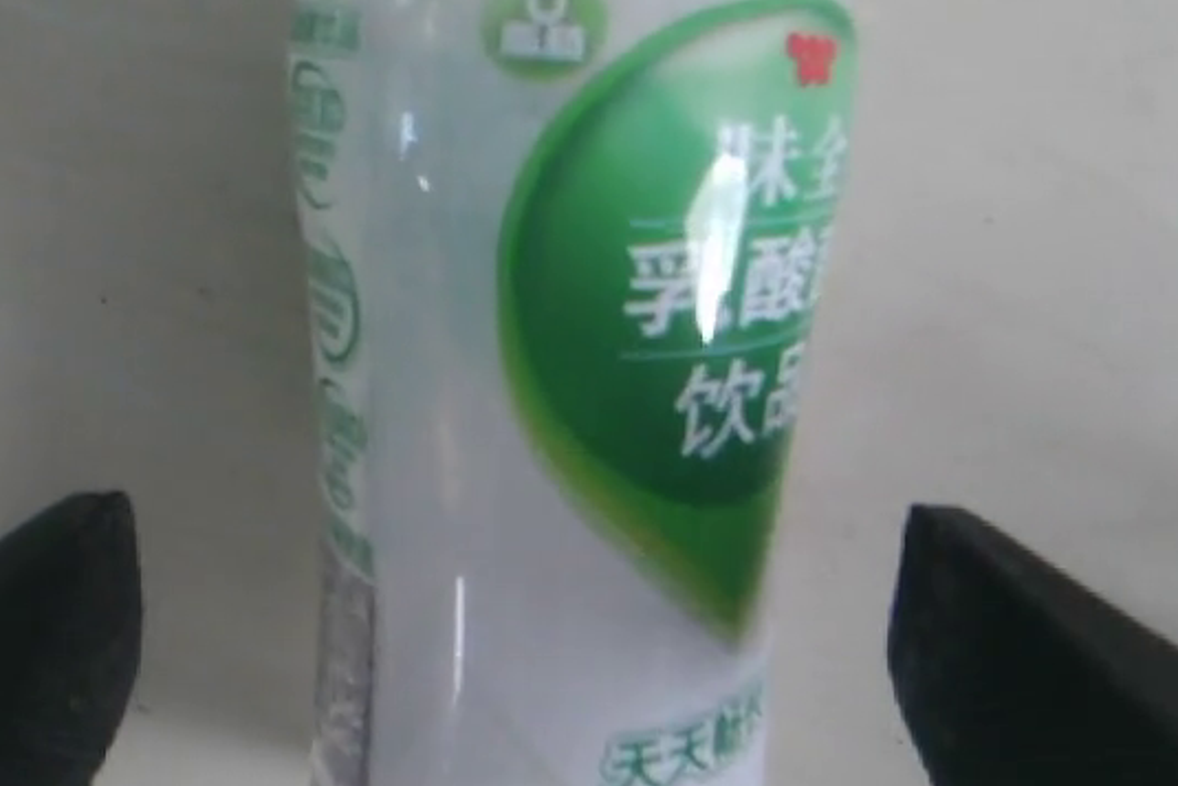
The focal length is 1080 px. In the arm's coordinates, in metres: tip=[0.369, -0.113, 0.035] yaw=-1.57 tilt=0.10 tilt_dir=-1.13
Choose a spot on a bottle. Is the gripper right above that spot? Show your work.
Bottle: pixel (547, 364)
Going straight down, the gripper lands at: (534, 579)
Error right in the image: about 0.000 m
Error up in the image: about 0.028 m
Image right, in the arm's axes = (cos(yaw), sin(yaw)) = (cos(-1.57), sin(-1.57)) = (0.001, -1.000)
Image up, in the arm's axes = (-sin(yaw), cos(yaw)) = (1.000, 0.001)
Move = error right * image right + error up * image up = 0.000 * (0.001, -1.000) + 0.028 * (1.000, 0.001) = (0.028, 0.000) m
Target = tip + move = (0.369, -0.113) + (0.028, 0.000) = (0.397, -0.113) m
Distance to move = sqrt(0.028^2 + 0.000^2) = 0.028 m
Lined up (within 0.02 m)? 0.028 >= 0.02, so no
